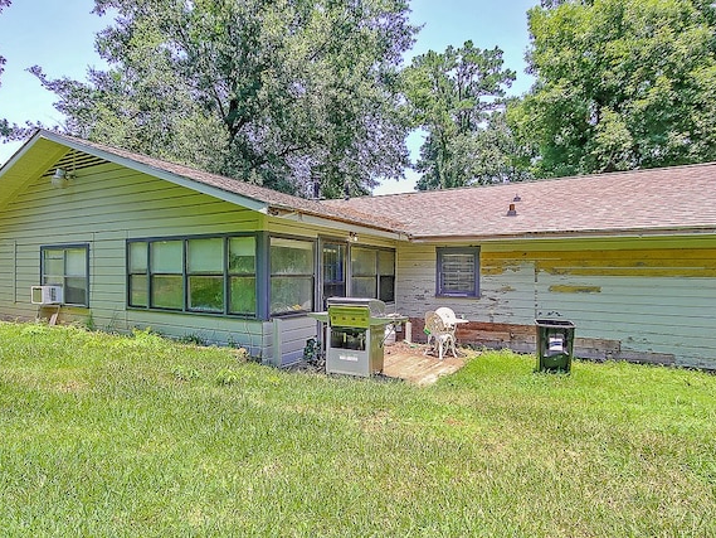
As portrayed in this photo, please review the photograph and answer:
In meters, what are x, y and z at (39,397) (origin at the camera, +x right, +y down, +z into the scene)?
(-3.22, 1.30, 4.35)

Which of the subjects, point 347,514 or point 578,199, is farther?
point 578,199

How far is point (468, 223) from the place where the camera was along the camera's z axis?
9309 mm

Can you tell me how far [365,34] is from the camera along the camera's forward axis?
65.5 ft

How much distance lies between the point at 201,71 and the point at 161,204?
43.7 feet

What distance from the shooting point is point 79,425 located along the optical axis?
3.74 m

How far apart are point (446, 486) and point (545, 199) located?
8.33 meters

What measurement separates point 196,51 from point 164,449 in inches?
769

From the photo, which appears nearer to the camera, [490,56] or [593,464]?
[593,464]

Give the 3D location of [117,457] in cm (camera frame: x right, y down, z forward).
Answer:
(-174, 136, 313)

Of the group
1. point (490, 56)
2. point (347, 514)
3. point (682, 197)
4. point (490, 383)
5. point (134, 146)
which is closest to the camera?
point (347, 514)

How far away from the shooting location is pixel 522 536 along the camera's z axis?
242 centimetres

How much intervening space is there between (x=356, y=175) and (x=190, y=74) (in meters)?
8.46

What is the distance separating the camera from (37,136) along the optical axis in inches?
332

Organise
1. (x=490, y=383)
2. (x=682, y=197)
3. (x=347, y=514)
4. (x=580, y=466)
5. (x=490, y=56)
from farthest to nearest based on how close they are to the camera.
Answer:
(x=490, y=56) > (x=682, y=197) > (x=490, y=383) > (x=580, y=466) > (x=347, y=514)

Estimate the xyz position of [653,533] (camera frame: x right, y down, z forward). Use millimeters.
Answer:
(1624, 1455, 2498)

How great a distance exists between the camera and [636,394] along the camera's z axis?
18.0 ft

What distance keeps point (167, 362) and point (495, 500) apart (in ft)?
15.8

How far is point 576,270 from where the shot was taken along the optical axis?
27.2 ft

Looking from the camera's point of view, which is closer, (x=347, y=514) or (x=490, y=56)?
(x=347, y=514)

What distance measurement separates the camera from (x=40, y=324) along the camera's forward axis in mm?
9307

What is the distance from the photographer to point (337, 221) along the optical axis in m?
7.01

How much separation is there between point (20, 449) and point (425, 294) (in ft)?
25.3
